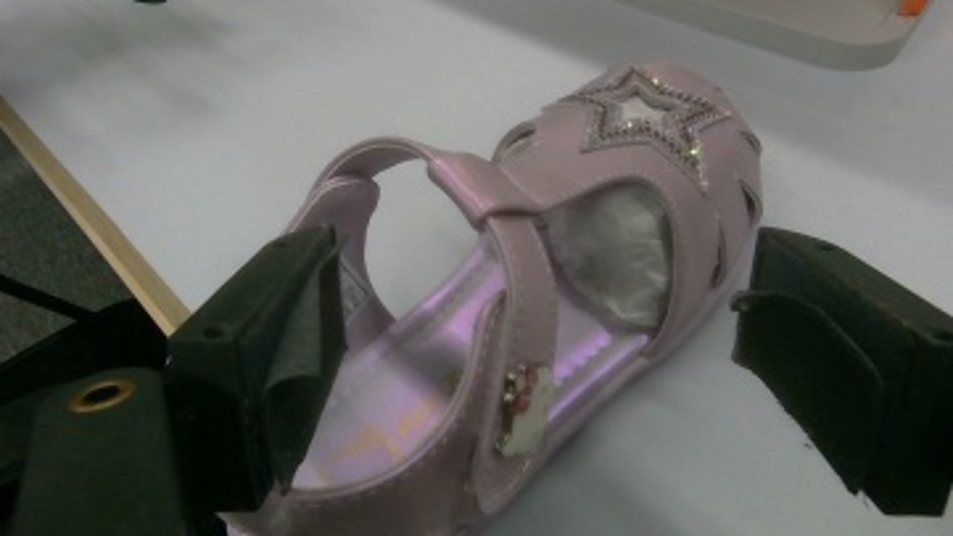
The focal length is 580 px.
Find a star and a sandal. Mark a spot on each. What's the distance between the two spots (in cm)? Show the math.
Star: at (653, 114), depth ≈ 14.7 cm
Sandal: at (608, 204), depth ≈ 13.3 cm
Gap across the image ≈ 2.7 cm
Depth gap = 14.7 - 13.3 = 1.4 cm
Distance = √(gap across the image² + depth gap²) = √(2.7² + 1.4²) = 3.0 cm
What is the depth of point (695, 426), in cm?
14.3
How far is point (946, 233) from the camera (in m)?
0.17
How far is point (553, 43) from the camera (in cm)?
25.8
